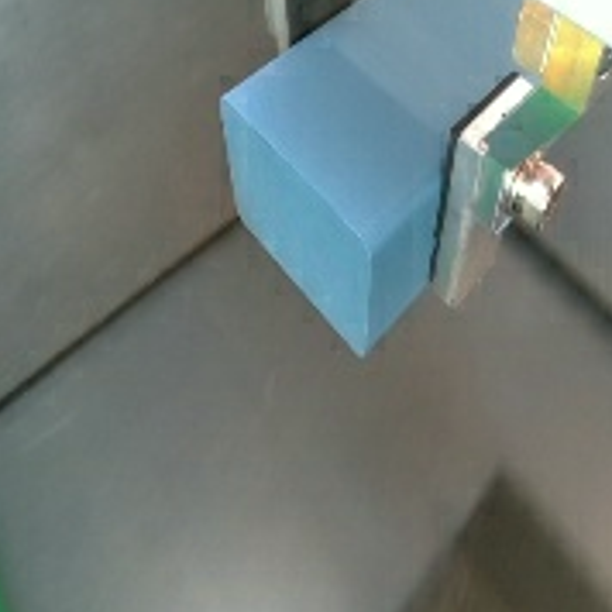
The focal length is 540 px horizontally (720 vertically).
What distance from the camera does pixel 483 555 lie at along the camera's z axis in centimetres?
25.0

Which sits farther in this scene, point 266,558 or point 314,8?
point 266,558

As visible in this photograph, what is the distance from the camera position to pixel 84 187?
0.32 metres

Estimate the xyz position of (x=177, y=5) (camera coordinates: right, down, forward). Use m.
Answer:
(-0.078, -0.138, 0.332)

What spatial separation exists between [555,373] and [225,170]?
0.23 metres

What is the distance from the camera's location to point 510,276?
1.093 ft

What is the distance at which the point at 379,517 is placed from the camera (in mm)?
276

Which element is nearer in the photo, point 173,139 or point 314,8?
point 314,8

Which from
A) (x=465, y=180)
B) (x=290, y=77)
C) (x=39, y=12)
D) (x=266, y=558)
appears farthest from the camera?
(x=39, y=12)

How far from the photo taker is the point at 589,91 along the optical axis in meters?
0.09

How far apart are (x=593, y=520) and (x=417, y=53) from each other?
0.22 metres

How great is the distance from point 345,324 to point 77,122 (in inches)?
9.69

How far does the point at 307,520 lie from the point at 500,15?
20.3 cm

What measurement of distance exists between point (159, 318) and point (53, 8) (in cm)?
14.2

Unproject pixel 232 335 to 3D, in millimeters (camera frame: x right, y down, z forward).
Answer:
(-44, 13, 329)

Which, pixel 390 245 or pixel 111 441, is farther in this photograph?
pixel 111 441

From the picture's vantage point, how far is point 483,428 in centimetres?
29.2

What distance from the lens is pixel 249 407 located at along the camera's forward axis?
30.8 cm

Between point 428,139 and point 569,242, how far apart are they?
9.47 inches

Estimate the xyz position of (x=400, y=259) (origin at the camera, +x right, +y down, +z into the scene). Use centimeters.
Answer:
(2.1, -0.8, 11.9)

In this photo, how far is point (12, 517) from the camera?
292mm

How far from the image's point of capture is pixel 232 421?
0.30 metres

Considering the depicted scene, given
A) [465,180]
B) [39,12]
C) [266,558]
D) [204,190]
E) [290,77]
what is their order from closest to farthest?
[465,180], [290,77], [266,558], [39,12], [204,190]
